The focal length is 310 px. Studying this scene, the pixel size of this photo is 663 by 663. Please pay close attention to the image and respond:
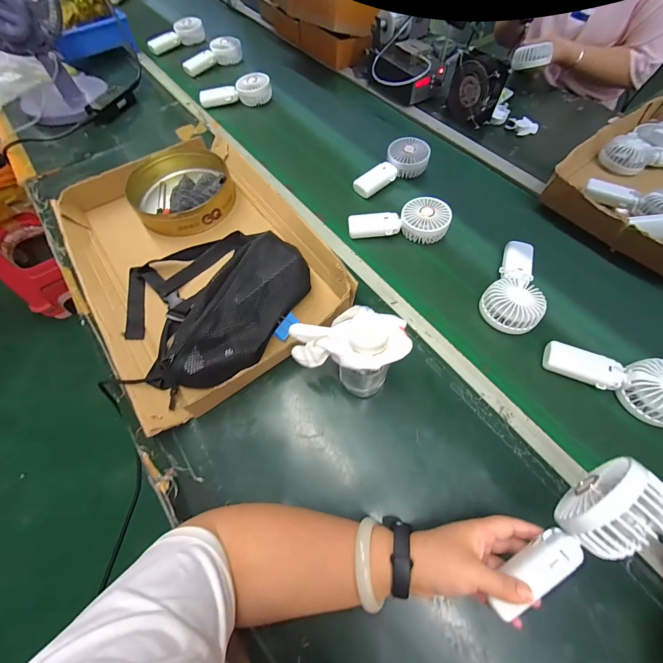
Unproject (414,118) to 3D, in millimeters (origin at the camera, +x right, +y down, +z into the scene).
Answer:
(207, -532, 768)

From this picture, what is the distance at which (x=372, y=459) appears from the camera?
0.396 meters

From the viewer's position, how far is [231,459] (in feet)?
1.308

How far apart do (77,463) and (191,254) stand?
102.1 cm

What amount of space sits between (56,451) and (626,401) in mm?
1542

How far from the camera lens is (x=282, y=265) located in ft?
1.560

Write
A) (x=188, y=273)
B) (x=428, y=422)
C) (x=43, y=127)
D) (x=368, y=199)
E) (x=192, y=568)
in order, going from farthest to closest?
(x=43, y=127)
(x=368, y=199)
(x=188, y=273)
(x=428, y=422)
(x=192, y=568)

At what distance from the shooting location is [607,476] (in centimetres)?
27.5

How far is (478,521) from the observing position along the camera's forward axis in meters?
0.316

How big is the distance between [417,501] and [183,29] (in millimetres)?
1377

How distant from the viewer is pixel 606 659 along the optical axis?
29.8 cm

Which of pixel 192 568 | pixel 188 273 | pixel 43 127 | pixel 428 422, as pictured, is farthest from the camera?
pixel 43 127

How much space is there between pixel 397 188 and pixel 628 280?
458 millimetres

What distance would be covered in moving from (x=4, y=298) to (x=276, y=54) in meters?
1.520

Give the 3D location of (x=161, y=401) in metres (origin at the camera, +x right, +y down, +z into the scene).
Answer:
(-0.230, 0.095, 0.418)

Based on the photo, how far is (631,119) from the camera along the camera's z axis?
0.711m

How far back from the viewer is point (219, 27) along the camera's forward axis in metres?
1.045

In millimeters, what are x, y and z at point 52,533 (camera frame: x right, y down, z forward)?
(-873, 633, 963)

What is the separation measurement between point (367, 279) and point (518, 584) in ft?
1.381

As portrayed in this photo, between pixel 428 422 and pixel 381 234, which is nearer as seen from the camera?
pixel 428 422

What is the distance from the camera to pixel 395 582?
28.9cm

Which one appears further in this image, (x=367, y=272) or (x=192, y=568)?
(x=367, y=272)

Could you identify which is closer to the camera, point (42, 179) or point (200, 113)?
point (42, 179)
